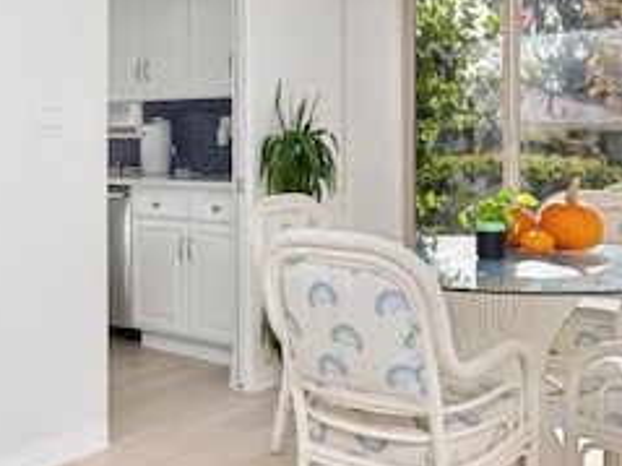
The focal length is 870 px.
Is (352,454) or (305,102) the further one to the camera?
(305,102)

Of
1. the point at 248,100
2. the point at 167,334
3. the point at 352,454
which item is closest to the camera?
the point at 352,454

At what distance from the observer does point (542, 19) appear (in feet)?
14.0

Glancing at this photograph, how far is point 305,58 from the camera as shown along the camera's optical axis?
4.44m

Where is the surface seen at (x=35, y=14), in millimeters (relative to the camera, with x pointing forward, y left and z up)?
(3013, 983, 779)

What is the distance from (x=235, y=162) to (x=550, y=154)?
1.54 metres

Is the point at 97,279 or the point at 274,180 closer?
the point at 97,279

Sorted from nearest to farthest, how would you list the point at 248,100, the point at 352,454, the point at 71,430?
the point at 352,454 < the point at 71,430 < the point at 248,100

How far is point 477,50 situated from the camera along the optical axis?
4494 millimetres

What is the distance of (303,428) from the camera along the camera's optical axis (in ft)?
7.84

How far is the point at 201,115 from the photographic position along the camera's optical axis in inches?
210

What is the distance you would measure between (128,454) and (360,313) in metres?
1.63

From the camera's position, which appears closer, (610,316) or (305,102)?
(610,316)

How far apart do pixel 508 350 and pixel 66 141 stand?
177 centimetres

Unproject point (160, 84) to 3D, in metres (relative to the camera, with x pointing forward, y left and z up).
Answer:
(5.12, 0.90, 0.89)

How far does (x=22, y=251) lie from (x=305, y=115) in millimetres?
1822

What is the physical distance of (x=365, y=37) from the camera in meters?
4.73

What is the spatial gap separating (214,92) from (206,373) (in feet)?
5.07

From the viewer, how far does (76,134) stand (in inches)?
127

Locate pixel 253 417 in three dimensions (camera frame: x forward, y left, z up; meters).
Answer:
(3.84, 0.25, -0.77)

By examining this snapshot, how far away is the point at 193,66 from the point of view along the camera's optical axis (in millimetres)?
4951

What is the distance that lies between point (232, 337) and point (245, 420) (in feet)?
2.19

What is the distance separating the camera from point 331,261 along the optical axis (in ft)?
6.87
